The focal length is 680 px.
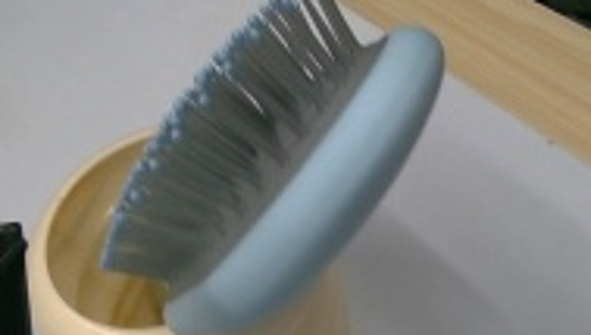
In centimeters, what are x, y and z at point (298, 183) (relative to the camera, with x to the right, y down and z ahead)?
(0.1, 0.3, 11.8)

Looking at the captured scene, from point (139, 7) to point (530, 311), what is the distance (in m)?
0.321

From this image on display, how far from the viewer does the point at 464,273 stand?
0.301m

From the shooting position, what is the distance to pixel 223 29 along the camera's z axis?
43.4 centimetres

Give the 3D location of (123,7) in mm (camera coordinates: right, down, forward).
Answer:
(-117, -109, 468)

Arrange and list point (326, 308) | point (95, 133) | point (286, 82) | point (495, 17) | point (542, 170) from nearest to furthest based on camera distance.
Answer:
1. point (286, 82)
2. point (326, 308)
3. point (542, 170)
4. point (95, 133)
5. point (495, 17)

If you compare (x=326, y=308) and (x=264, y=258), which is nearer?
(x=264, y=258)

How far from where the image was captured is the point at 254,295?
0.124 meters

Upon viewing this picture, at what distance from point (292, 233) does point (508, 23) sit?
1.153 ft

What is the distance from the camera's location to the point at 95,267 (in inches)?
9.48

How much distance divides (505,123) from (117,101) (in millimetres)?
223

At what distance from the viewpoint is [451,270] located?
11.94 inches

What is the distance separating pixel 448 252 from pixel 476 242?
0.045 feet

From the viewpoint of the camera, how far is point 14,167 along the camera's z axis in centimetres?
39.0

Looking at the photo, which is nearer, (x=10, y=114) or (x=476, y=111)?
(x=476, y=111)

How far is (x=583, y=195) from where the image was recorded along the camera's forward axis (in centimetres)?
31.7

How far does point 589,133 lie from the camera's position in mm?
365

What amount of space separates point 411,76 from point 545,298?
0.201 meters

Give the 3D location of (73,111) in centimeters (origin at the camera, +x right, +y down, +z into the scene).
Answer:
(-13.4, -3.4, 41.1)

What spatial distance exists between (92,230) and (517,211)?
19.2 centimetres

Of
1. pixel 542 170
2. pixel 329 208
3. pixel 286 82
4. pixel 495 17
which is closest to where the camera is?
pixel 329 208

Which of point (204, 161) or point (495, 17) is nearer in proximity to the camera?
point (204, 161)

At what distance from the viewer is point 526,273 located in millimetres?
297
